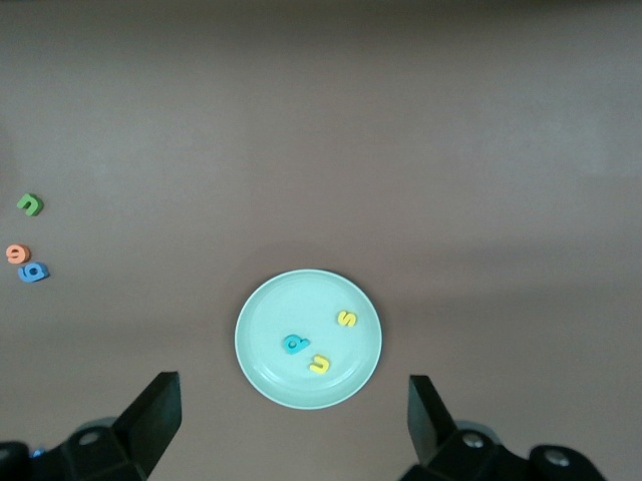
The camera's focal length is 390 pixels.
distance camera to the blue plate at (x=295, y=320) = 21.3 in
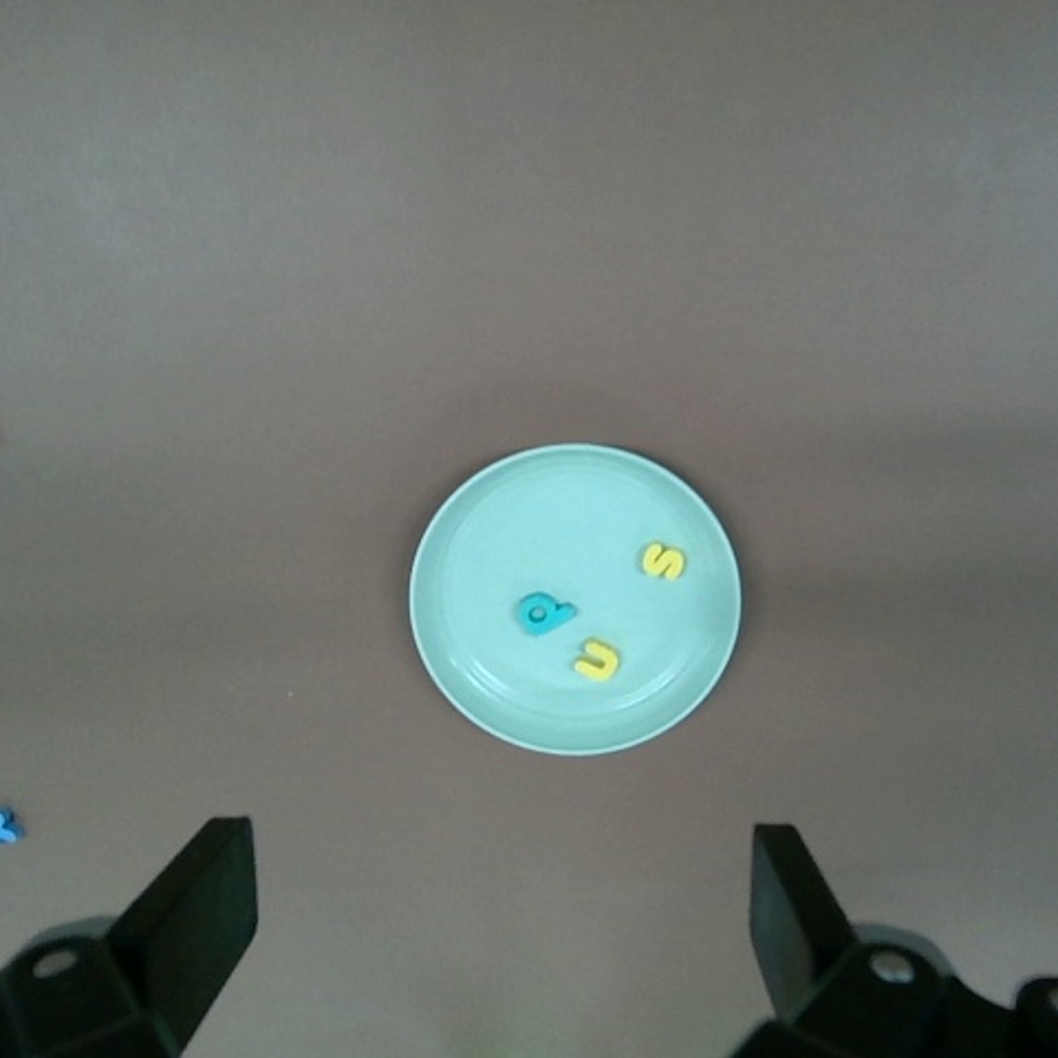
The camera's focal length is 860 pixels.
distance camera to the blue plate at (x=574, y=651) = 21.3 in
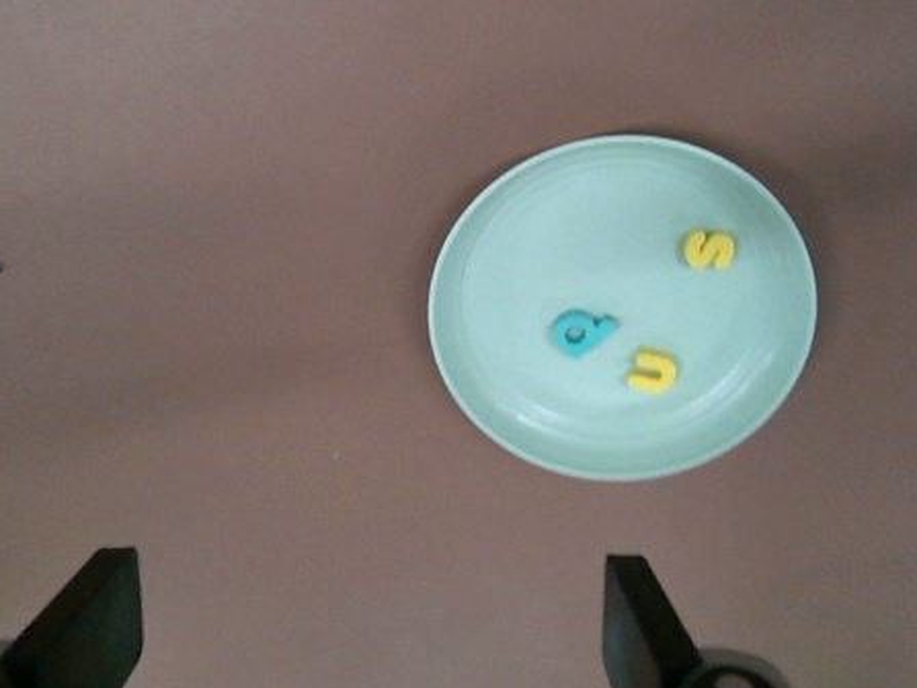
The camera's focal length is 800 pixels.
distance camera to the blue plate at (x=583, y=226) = 16.5 in
